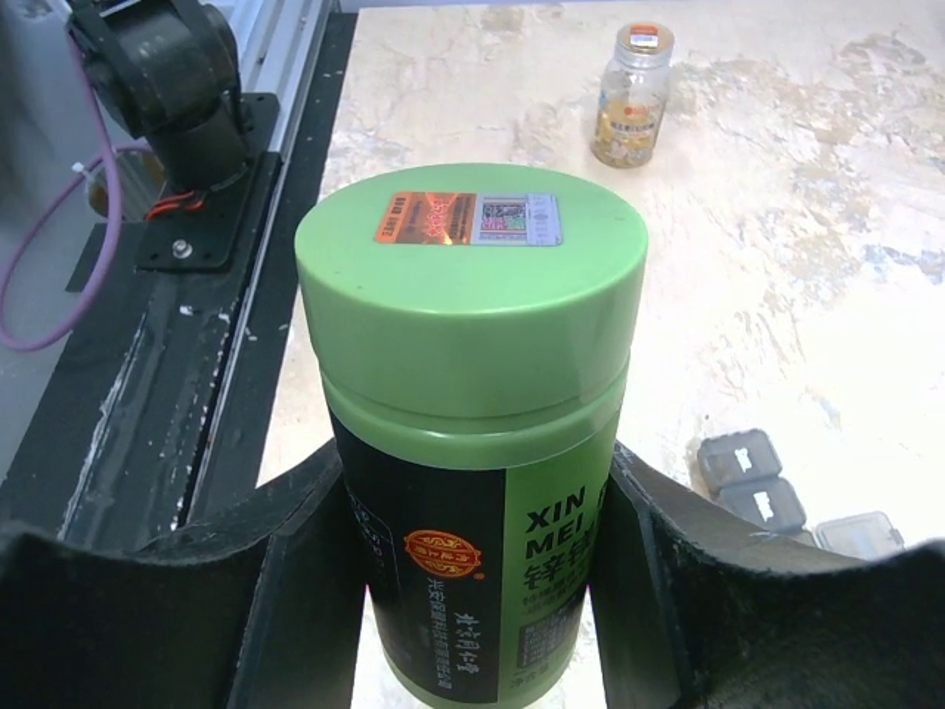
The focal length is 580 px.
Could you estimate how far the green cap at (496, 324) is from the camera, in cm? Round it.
6 cm
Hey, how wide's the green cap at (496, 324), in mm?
43 mm
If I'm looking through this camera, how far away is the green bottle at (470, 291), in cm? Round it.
7 cm
